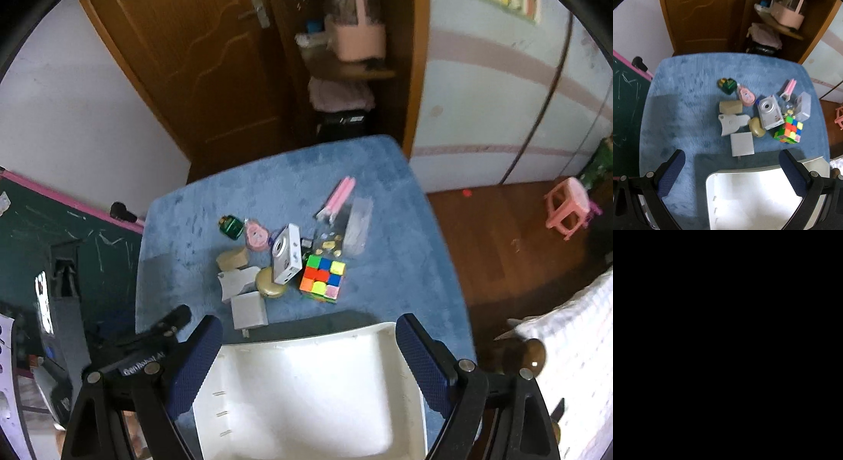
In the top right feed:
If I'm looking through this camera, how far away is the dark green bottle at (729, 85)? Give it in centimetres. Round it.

29 centimetres

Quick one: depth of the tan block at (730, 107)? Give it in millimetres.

258 millimetres

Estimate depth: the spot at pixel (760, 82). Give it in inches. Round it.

13 inches

